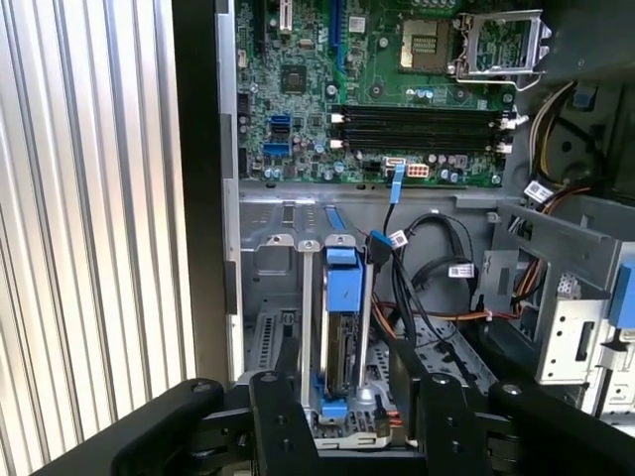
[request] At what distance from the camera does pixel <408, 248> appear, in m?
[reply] 0.394 m.
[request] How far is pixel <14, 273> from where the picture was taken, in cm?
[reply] 37.8 cm.
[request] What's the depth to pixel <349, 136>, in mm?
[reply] 338 mm.
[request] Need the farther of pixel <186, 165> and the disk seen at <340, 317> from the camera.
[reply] The disk seen at <340, 317>.
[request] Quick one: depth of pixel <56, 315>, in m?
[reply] 0.392 m.
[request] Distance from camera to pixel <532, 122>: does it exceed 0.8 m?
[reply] No.
